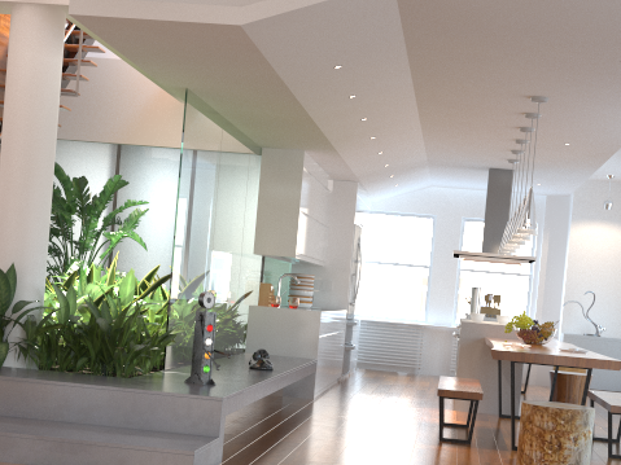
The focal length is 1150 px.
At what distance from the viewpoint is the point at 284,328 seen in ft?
34.6

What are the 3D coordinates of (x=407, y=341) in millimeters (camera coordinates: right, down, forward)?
(1307, 1462, 15359)

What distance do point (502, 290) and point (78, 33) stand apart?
7.14 m

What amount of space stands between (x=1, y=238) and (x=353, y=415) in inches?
139

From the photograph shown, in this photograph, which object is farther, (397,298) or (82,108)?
(397,298)

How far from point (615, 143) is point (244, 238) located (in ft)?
11.1

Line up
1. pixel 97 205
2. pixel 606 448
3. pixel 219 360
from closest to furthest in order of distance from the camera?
1. pixel 606 448
2. pixel 219 360
3. pixel 97 205

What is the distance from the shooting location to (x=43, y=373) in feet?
22.1

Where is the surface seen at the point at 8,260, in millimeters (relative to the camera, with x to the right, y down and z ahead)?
(-1839, 178, 7059)

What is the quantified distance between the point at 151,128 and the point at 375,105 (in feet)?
11.0

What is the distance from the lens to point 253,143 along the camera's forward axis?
10.3 meters

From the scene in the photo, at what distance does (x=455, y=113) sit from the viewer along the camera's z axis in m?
9.40

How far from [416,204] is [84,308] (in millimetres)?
8761

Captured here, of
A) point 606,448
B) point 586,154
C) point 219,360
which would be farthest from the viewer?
point 586,154

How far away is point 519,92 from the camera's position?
8.27 m

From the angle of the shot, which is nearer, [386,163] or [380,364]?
[386,163]

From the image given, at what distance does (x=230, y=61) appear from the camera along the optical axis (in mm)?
6746

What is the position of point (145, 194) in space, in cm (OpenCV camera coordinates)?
(-162, -36, 1147)

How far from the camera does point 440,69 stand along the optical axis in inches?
304

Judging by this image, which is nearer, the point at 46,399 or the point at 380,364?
the point at 46,399

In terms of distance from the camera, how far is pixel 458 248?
15457mm

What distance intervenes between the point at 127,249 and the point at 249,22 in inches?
236

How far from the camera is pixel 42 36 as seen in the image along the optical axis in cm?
714
